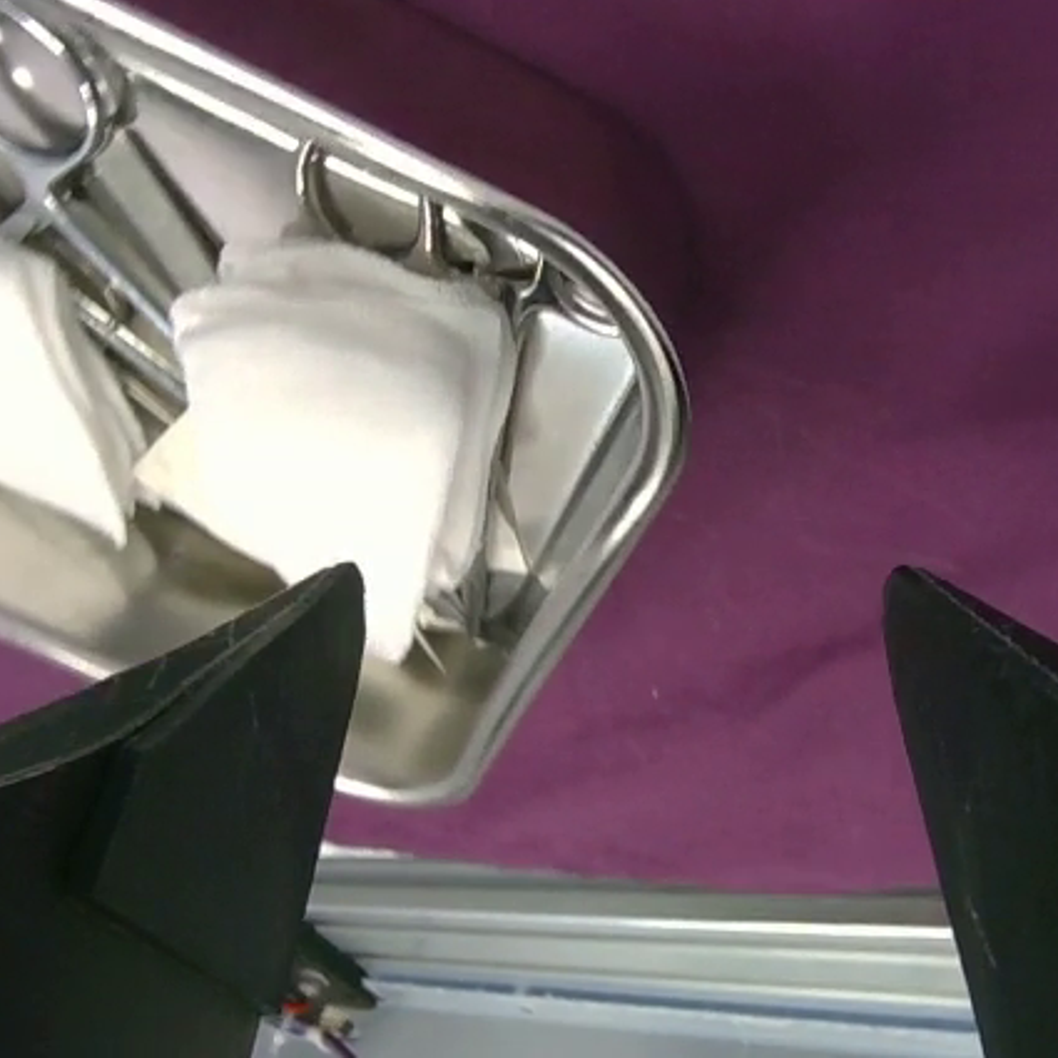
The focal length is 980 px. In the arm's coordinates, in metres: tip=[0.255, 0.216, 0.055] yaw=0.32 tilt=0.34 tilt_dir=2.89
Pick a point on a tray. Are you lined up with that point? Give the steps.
Tray: pixel (598, 421)
Spot straight below the gripper: (692, 428)
Error right in the picture ≈ -0.017 m
Error up in the picture ≈ -0.001 m
Picture right, in the arm's axes = (cos(yaw), sin(yaw)) = (cos(0.32), sin(0.32)) = (0.949, 0.315)
Picture up, in the arm's axes = (-sin(yaw), cos(yaw)) = (-0.315, 0.949)
Move = error right * picture right + error up * picture up = -0.017 * (0.949, 0.315) + (-0.001) * (-0.315, 0.949) = (-0.016, -0.006) m
New position = tip + move = (0.255, 0.216) + (-0.016, -0.006) = (0.239, 0.210) m
Distance to move = sqrt((-0.016)^2 + (-0.006)^2) = 0.017 m
Lined up (within 0.02 m)? 0.017 < 0.02, so yes
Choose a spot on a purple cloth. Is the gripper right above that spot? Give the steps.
Purple cloth: pixel (1019, 135)
Spot straight below the gripper: (692, 428)
Error right in the picture ≈ 0.044 m
Error up in the picture ≈ 0.060 m
Picture right, in the arm's axes = (cos(yaw), sin(yaw)) = (cos(0.32), sin(0.32)) = (0.949, 0.315)
Picture up, in the arm's axes = (-sin(yaw), cos(yaw)) = (-0.315, 0.949)
Move = error right * picture right + error up * picture up = 0.044 * (0.949, 0.315) + 0.060 * (-0.315, 0.949) = (0.023, 0.071) m
New position = tip + move = (0.255, 0.216) + (0.023, 0.071) = (0.278, 0.287) m
Distance to move = sqrt(0.023^2 + 0.071^2) = 0.075 m
Lined up (within 0.02 m)? 0.075 >= 0.02, so no
